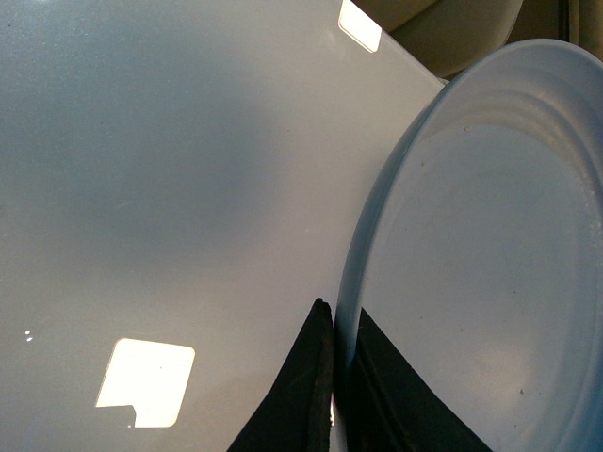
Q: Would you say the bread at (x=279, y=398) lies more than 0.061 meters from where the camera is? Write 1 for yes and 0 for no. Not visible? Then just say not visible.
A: not visible
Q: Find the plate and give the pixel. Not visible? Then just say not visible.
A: (x=490, y=255)
